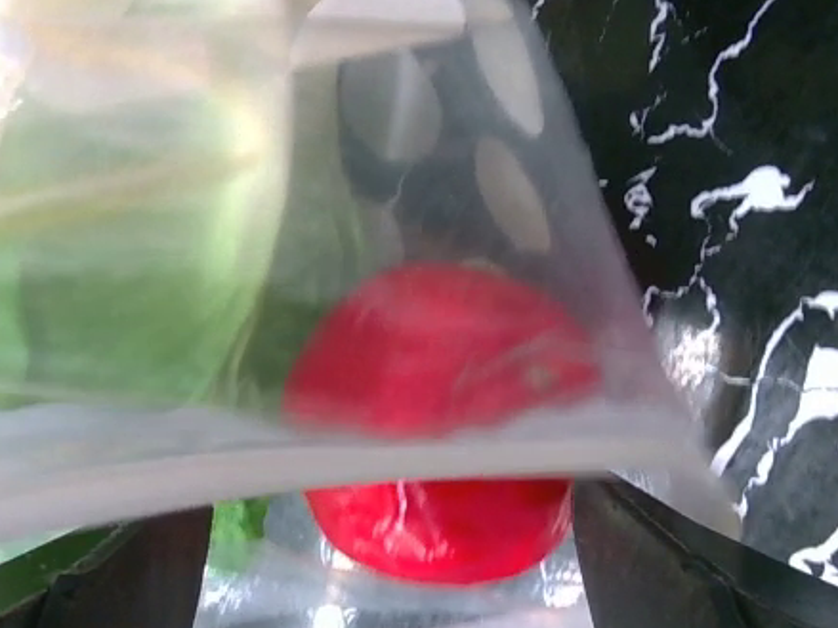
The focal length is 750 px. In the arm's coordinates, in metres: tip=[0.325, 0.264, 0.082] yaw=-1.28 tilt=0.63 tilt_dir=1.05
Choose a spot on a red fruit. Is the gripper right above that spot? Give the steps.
Red fruit: at (439, 348)
Going straight down, the gripper lands at: (398, 474)
Offset right in the image ≈ 0.002 m
Offset up in the image ≈ 0.023 m
Image right, in the arm's axes = (cos(yaw), sin(yaw)) = (cos(-1.28), sin(-1.28)) = (0.287, -0.958)
Image up, in the arm's axes = (-sin(yaw), cos(yaw)) = (0.958, 0.287)
Move = offset right × image right + offset up × image up = 0.002 × (0.287, -0.958) + 0.023 × (0.958, 0.287) = (0.023, 0.005) m
Target = tip + move = (0.325, 0.264) + (0.023, 0.005) = (0.348, 0.269) m
Length of the move = √(0.023² + 0.005²) = 0.024 m
Lined up (within 0.02 m)? 0.024 ≥ 0.02, so no
